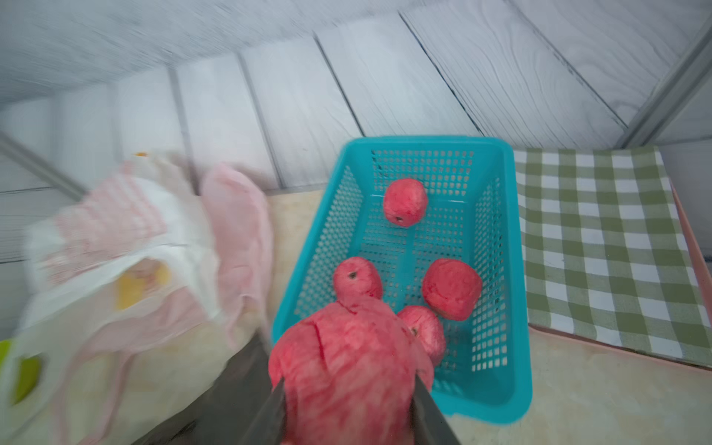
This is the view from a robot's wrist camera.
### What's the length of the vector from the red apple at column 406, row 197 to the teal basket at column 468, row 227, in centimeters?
About 12.0 cm

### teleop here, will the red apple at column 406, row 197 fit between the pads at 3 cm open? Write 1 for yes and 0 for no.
0

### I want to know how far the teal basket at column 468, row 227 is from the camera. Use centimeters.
About 40.5 cm

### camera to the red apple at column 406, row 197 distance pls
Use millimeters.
About 375 mm

